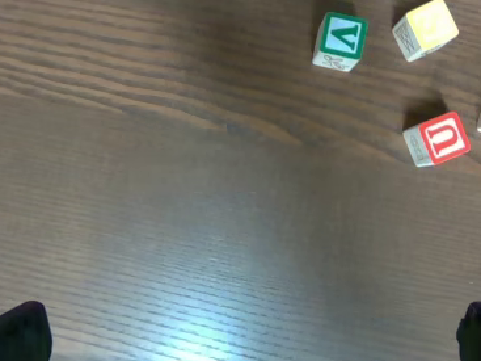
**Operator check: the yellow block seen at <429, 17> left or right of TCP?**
Right.

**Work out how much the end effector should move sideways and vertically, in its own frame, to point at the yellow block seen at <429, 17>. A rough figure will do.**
Right by 13 cm and up by 4 cm.

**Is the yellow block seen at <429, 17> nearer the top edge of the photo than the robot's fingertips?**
Yes.

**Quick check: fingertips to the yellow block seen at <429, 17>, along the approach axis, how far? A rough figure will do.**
25 cm.

